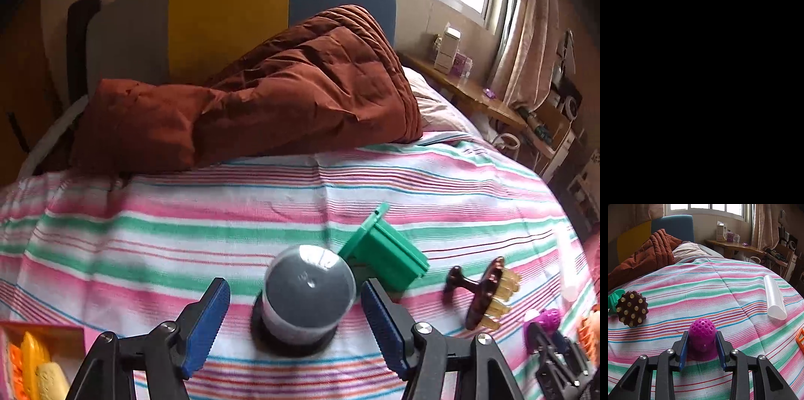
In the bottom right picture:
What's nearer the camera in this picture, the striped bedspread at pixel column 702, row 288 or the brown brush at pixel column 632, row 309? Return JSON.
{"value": "brown brush"}

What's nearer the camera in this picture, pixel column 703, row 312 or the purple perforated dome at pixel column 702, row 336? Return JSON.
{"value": "purple perforated dome at pixel column 702, row 336"}

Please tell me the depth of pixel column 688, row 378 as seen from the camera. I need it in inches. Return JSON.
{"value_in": 3.2}

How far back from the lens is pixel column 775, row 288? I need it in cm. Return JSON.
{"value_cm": 18.9}

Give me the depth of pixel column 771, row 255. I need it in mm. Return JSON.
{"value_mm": 1012}

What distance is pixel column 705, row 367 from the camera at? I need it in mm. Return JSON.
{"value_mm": 93}

